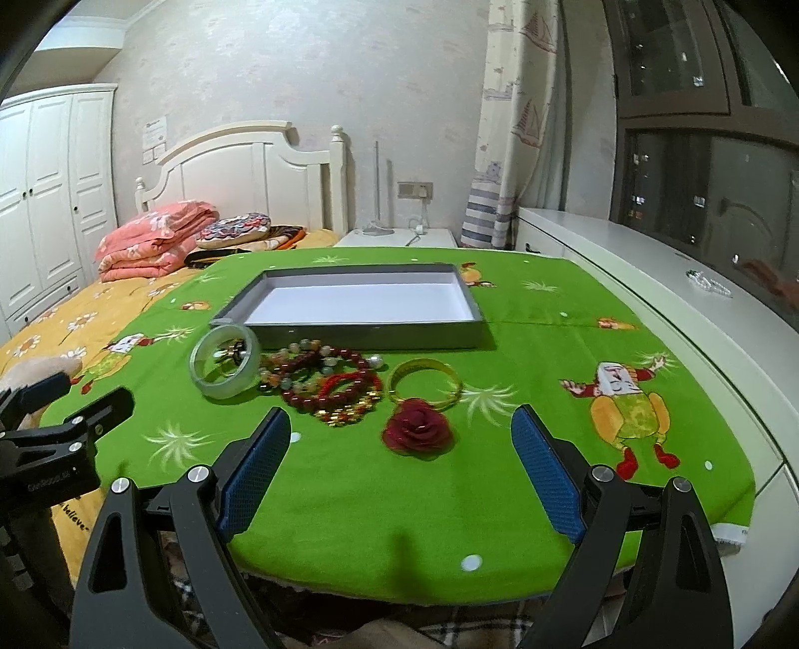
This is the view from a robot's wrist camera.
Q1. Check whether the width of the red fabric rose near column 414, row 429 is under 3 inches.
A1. yes

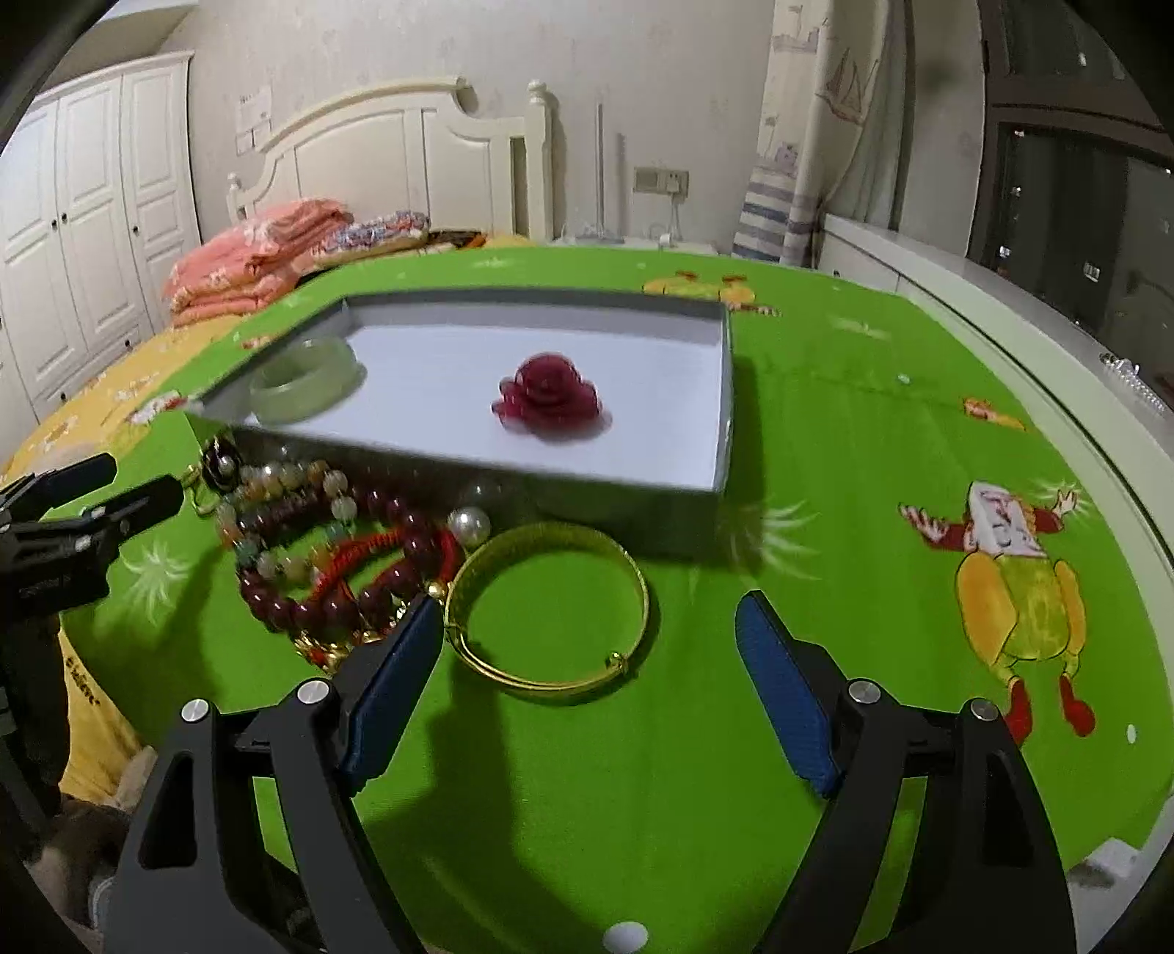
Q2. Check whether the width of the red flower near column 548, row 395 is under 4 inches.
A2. yes

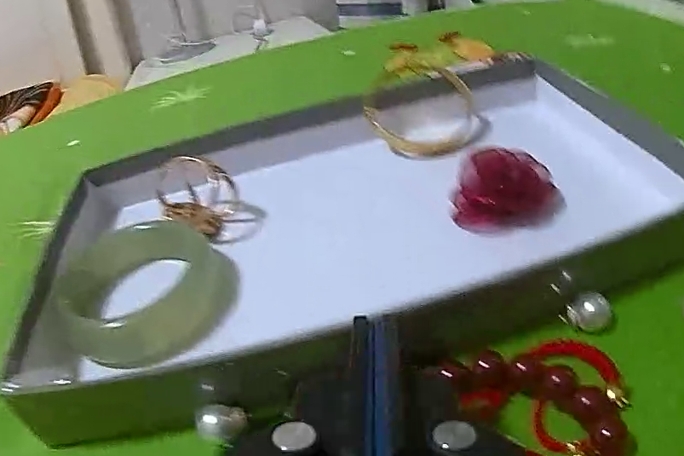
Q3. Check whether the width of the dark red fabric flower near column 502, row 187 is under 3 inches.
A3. yes

